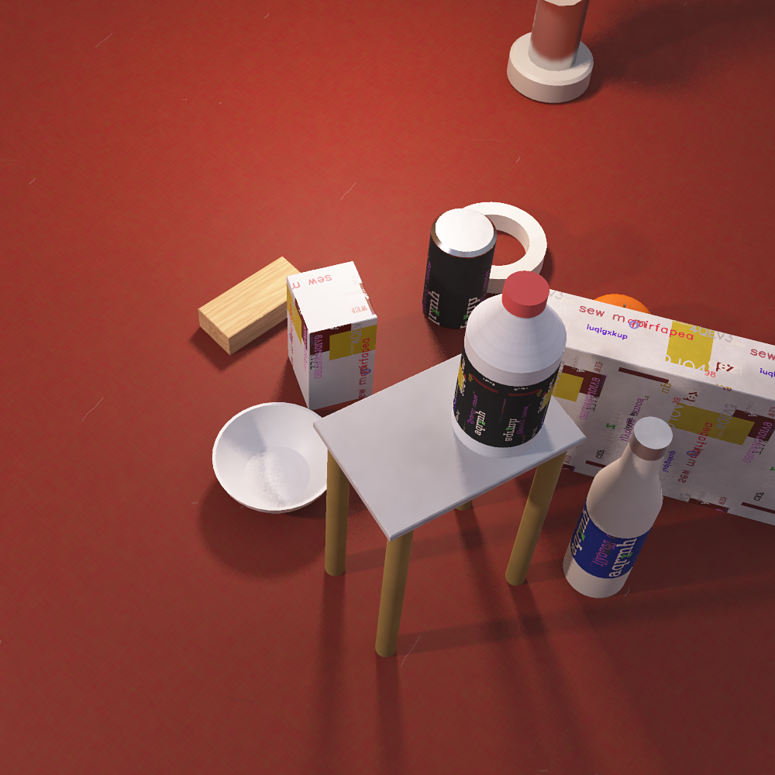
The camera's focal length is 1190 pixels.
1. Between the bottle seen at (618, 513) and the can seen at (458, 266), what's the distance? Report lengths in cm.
32.4 centimeters.
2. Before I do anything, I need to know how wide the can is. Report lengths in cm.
6.3 centimeters.
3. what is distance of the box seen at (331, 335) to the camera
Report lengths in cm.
110.4 centimeters.
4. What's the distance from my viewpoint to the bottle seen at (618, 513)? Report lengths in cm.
97.5 centimeters.
